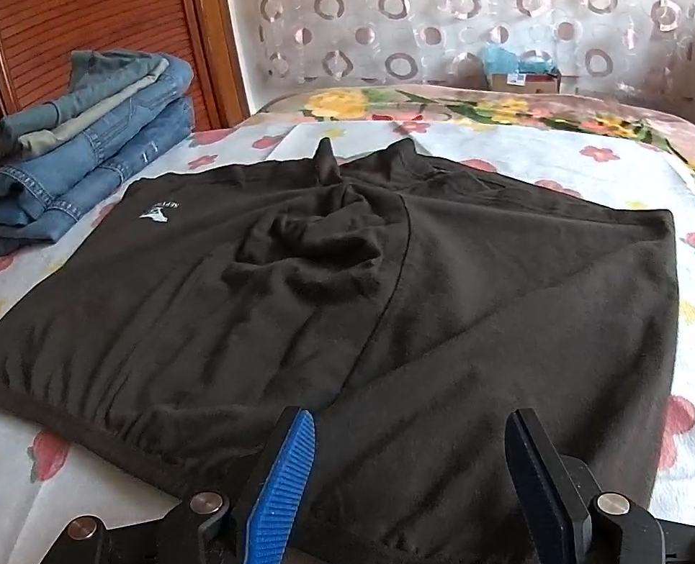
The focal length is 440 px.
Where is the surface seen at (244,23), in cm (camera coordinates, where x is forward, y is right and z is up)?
(227.0, -63.9, 149.4)

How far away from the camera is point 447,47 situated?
2039 millimetres

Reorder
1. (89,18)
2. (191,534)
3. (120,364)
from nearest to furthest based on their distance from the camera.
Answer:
(191,534)
(120,364)
(89,18)

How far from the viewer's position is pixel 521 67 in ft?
6.06

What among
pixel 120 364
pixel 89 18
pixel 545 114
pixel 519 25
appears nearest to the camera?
pixel 120 364

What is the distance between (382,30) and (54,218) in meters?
2.10

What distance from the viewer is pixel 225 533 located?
0.07 m

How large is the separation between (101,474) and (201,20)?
4.985 ft

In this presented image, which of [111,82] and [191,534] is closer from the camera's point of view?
[191,534]

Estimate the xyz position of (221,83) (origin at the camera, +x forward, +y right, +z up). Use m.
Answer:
(1.496, -0.476, 0.723)

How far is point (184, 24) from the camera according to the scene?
1.24 m

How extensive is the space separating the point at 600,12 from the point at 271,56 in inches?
69.85

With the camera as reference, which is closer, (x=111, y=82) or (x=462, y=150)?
(x=462, y=150)

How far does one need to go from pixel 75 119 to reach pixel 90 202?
0.13 meters

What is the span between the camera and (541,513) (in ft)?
0.26

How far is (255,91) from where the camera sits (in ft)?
8.37

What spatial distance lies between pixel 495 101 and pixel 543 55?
865 millimetres

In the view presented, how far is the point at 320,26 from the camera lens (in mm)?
2165

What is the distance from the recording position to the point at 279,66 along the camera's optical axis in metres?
2.40

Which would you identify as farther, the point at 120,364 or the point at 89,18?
the point at 89,18

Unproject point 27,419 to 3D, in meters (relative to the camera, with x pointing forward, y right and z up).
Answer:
(0.228, -0.210, -0.082)

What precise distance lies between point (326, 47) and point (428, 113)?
1.24 m

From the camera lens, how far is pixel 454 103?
1.39 m
